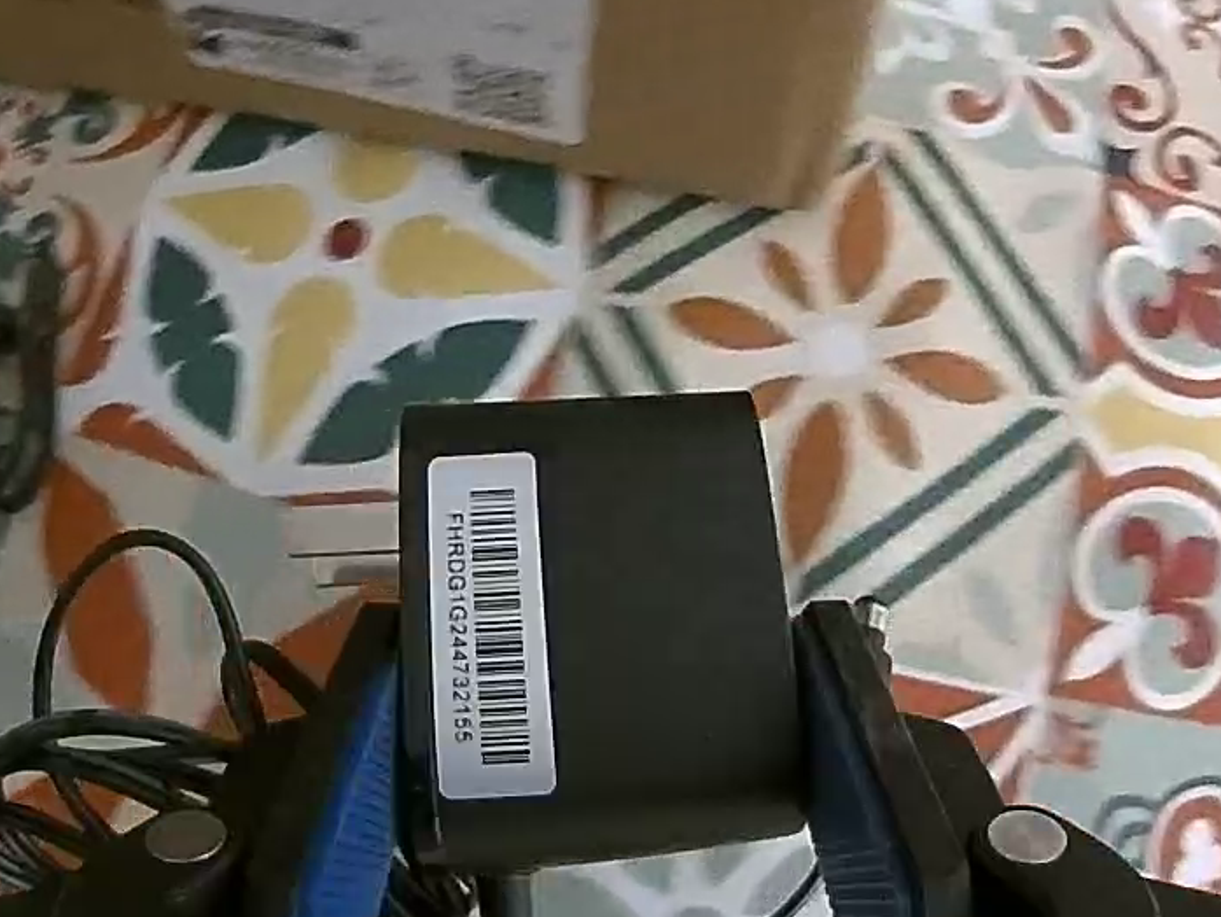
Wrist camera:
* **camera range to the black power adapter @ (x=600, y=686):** 10.6 centimetres
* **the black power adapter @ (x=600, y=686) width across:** 4.0 centimetres
